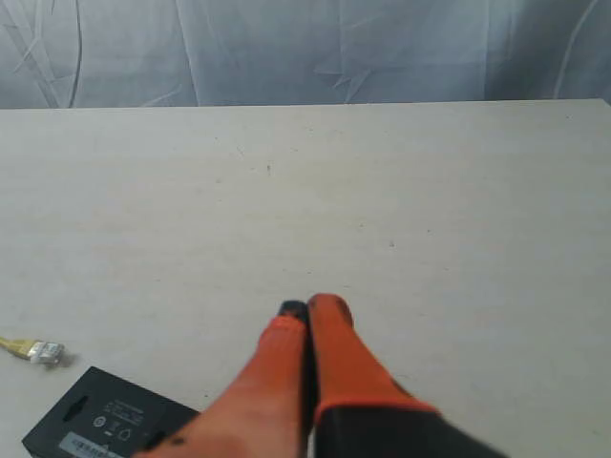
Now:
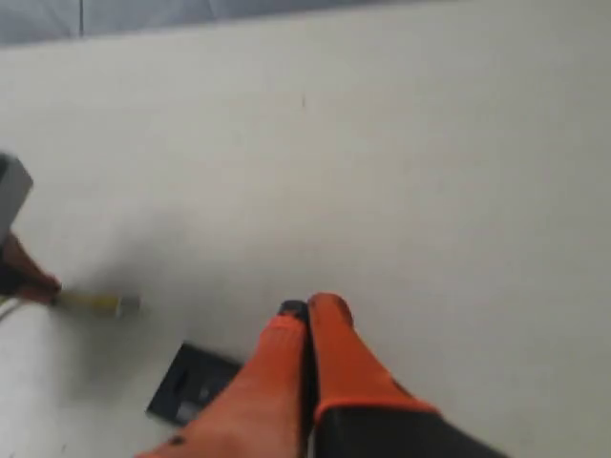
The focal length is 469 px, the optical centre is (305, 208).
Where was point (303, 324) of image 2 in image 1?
on the gripper
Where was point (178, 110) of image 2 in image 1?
[136, 174]
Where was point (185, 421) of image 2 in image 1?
[70, 452]
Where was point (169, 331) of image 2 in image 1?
[75, 357]
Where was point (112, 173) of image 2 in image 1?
[53, 215]
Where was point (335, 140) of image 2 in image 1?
[286, 207]
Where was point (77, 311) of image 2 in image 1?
out of view
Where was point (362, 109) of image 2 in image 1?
[314, 186]
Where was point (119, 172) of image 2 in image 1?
[62, 215]
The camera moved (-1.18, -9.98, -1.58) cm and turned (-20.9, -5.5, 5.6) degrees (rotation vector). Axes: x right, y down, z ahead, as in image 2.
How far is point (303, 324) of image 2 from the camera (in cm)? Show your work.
Match in image 1: it moves with the camera, so can't triangulate
Depth ≈ 9.8 cm
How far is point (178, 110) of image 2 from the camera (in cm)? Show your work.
Match in image 1: (136, 174)
Lens distortion: small
Without the rotation = (136, 174) rotated by (20.9, 5.5, -5.6) degrees = (161, 10)
Parallax in y = 10 − 110 = -100 px
Pixels from centre = 10 − 208 = -198 px
Depth = (focal length × move down − pixels from centre × move ahead) / parallax = (469 × (-9.98) − (-198) × (-1.58)) / (-100) = (-4680.62 − 312.84) / (-100) = -4993.46 / (-100) = 49.9 cm
